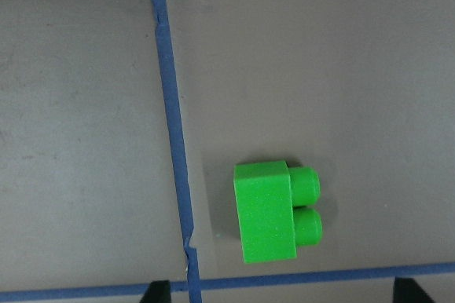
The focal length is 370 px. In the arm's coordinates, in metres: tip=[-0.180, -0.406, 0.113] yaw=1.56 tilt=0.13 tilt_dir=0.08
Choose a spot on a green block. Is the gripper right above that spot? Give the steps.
Green block: at (273, 191)
Spot straight below the gripper: (269, 210)
Error right in the image ≈ 0.003 m
Error up in the image ≈ 0.013 m
Image right, in the arm's axes = (cos(yaw), sin(yaw)) = (cos(1.56), sin(1.56)) = (0.011, 1.000)
Image up, in the arm's axes = (-sin(yaw), cos(yaw)) = (-1.000, 0.011)
Move = error right × image right + error up × image up = 0.003 × (0.011, 1.000) + 0.013 × (-1.000, 0.011) = (-0.013, 0.003) m
New position = tip + move = (-0.180, -0.406) + (-0.013, 0.003) = (-0.193, -0.403) m
Distance to move = √((-0.013)² + 0.003²) = 0.013 m
Lined up (within 0.02 m)? 0.013 < 0.02, so yes
